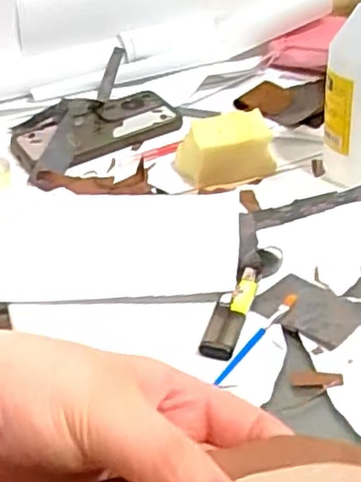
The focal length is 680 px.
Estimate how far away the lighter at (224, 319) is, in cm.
45.7
